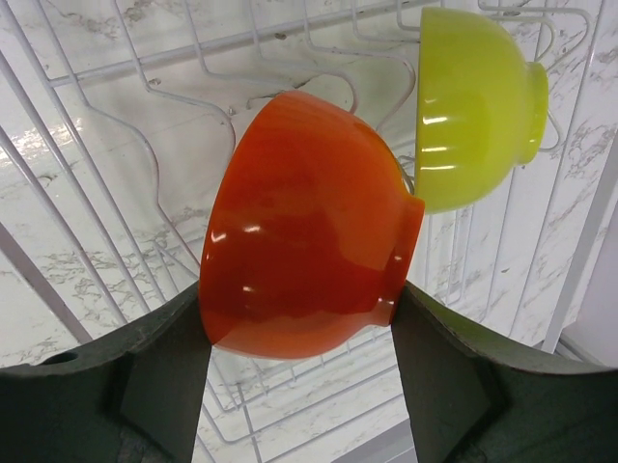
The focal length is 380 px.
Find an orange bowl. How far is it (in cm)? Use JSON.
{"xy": [314, 227], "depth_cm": 11.4}
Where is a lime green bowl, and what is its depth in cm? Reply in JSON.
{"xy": [481, 118], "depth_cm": 17.4}
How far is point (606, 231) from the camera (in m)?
0.505
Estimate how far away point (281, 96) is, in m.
0.130
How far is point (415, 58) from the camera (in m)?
0.265
